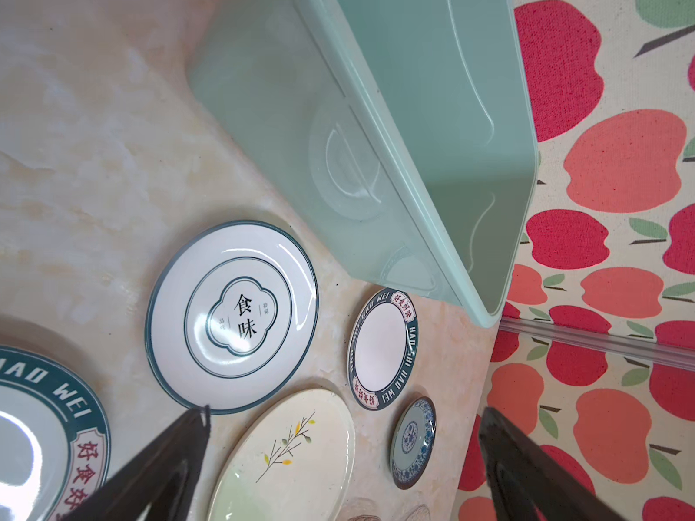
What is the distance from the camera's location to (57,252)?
20.6cm

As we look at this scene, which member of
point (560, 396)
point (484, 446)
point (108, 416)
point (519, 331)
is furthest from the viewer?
point (519, 331)

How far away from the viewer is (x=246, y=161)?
0.30m

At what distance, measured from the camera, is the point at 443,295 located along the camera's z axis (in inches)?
11.44

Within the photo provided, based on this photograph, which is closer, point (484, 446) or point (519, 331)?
point (484, 446)

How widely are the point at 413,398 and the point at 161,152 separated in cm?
54.2

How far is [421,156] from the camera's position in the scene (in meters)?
0.46

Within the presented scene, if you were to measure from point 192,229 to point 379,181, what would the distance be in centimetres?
18.1

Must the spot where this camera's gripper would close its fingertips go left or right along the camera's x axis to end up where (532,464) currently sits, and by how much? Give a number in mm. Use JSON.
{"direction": "right", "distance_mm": 45}

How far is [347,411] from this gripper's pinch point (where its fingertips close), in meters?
0.35

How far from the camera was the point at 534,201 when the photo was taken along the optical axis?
558mm

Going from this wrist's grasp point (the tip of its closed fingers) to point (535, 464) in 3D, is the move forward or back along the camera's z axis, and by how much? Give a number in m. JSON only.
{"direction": "back", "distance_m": 0.026}

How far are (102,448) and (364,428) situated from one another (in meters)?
0.34

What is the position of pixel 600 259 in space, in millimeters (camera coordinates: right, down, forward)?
(515, -2, 602)

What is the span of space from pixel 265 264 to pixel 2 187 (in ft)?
0.64

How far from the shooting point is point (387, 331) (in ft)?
1.60

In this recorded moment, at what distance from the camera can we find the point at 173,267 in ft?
0.82

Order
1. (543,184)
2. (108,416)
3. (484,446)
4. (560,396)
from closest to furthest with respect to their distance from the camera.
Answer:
1. (484,446)
2. (108,416)
3. (543,184)
4. (560,396)

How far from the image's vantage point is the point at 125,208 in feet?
0.76

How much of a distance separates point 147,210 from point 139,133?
0.06m

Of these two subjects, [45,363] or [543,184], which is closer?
[45,363]

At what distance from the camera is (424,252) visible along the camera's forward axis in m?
0.25

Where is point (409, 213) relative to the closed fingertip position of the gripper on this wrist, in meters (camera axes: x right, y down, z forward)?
(0.046, -0.081, 0.116)

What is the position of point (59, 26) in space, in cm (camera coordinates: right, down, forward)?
(-20.3, -15.5, 19.9)

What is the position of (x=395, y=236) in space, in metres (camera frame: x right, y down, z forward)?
(0.042, -0.020, 0.257)

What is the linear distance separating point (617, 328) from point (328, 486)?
0.79m

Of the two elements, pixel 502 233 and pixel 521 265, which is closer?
pixel 502 233
